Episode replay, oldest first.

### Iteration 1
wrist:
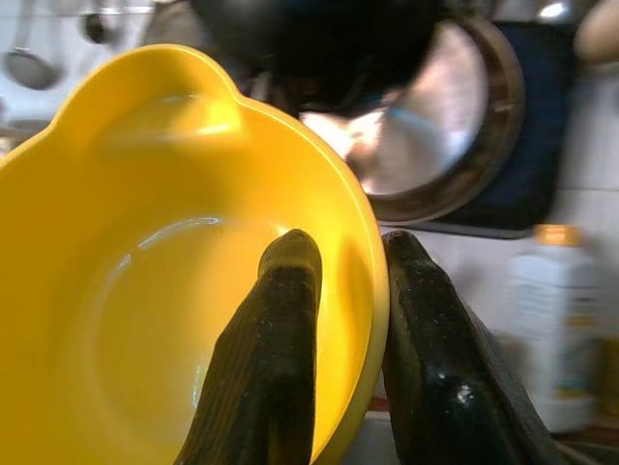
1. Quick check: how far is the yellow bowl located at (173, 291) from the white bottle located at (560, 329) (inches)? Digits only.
16
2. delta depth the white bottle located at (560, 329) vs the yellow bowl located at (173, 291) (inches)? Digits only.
10
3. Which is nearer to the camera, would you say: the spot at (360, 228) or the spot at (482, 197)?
spot at (360, 228)

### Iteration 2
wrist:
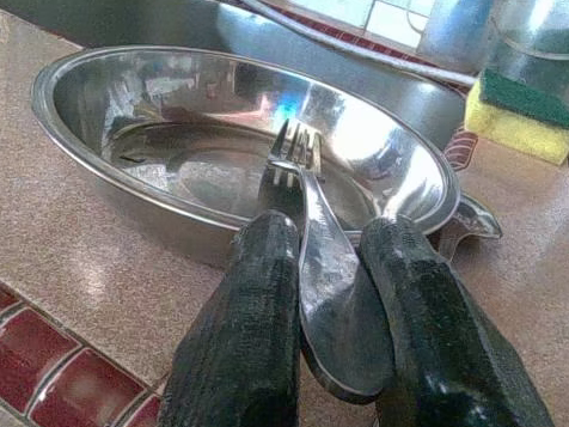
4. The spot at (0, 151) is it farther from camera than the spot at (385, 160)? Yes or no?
No
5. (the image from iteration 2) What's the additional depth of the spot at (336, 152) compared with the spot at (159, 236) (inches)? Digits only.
4

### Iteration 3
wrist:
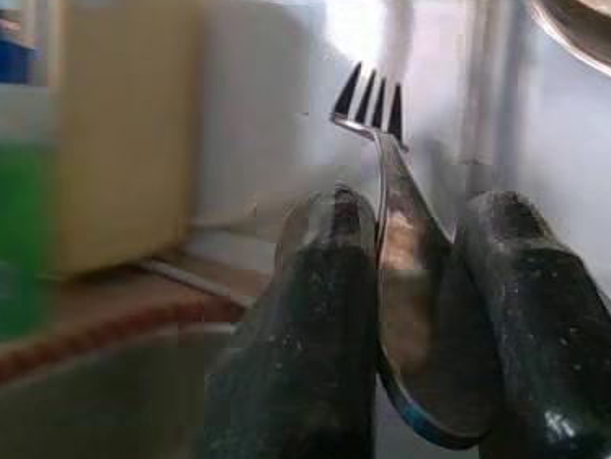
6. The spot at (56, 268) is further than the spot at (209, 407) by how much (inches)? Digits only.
18
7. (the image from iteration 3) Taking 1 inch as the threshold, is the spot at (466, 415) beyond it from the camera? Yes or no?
Yes

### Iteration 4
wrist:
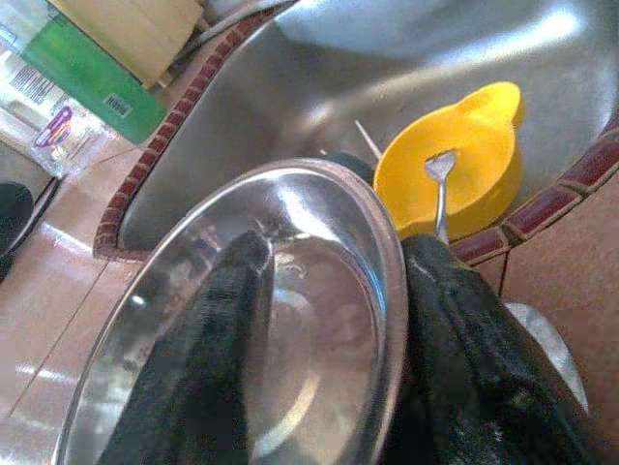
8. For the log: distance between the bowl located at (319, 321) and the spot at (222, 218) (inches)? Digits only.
3

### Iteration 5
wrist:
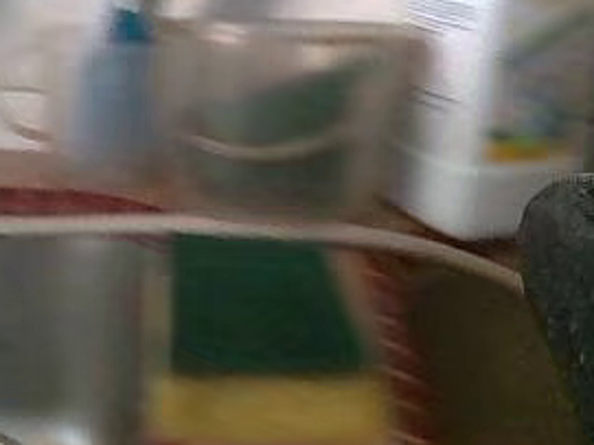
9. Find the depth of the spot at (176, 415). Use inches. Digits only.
11
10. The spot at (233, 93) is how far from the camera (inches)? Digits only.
15

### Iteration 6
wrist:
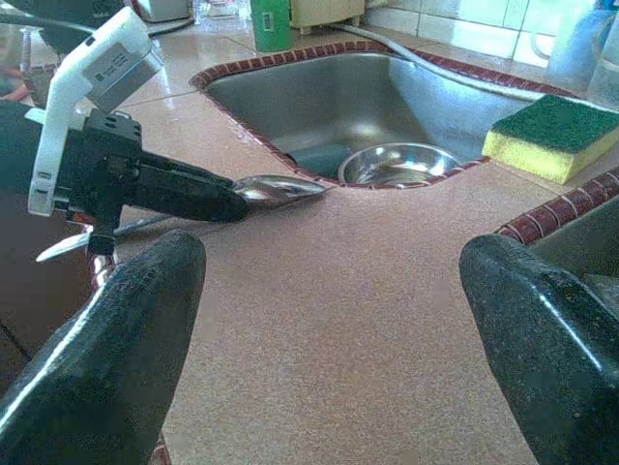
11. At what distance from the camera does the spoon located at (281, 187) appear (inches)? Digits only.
11
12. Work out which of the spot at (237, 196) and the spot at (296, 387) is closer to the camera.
spot at (296, 387)
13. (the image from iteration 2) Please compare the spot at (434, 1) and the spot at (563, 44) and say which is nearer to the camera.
spot at (563, 44)
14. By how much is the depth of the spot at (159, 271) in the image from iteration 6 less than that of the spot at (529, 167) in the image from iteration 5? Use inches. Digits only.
14
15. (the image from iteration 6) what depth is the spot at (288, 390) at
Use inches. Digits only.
6
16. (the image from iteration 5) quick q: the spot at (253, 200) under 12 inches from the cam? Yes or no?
No
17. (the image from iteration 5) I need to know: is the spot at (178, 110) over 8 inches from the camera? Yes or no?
Yes
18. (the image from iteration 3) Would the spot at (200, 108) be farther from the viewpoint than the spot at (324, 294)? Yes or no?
Yes
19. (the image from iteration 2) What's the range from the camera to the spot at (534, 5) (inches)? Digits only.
16
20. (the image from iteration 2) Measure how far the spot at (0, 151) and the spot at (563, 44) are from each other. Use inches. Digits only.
17
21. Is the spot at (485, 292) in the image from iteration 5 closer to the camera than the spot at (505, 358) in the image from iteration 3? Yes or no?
No
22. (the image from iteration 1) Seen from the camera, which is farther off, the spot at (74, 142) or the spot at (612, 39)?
spot at (612, 39)
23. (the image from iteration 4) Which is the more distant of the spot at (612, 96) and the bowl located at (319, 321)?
spot at (612, 96)
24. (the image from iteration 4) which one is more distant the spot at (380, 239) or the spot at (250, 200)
spot at (250, 200)
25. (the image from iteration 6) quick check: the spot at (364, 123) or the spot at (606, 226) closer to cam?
spot at (606, 226)
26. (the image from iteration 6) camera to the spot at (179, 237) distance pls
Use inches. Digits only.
4
